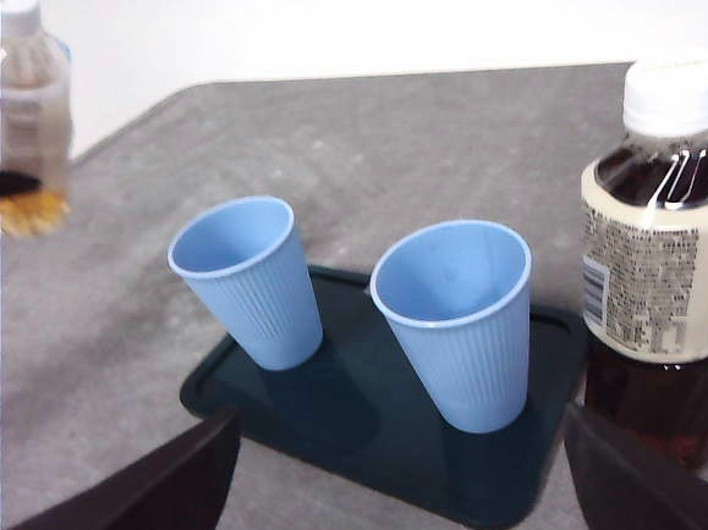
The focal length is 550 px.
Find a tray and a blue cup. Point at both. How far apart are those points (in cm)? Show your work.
Tray: at (351, 412), depth ~ 36.3 cm
Blue cup: at (449, 287), depth ~ 33.3 cm
Gap across the image ~ 10.3 cm
Depth gap = 36.3 - 33.3 = 3.0 cm
Distance = sqrt(gap across the image**2 + depth gap**2) = sqrt(10.3**2 + 3.0**2) = 10.7 cm
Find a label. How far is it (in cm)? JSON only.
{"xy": [667, 271], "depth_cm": 19.5}
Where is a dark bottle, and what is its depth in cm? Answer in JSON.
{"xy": [675, 200], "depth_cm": 18.4}
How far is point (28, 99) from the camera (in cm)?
32.2
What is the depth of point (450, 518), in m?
0.298
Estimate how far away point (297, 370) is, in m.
0.402
